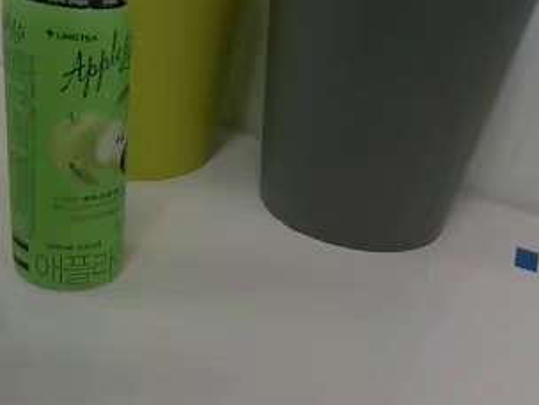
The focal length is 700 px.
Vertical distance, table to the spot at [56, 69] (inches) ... 5.2
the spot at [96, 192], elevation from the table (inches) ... 2.5
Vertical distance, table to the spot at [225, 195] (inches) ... 0.0
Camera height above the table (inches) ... 9.6
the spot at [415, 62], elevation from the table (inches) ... 5.7
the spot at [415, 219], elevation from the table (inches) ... 1.1
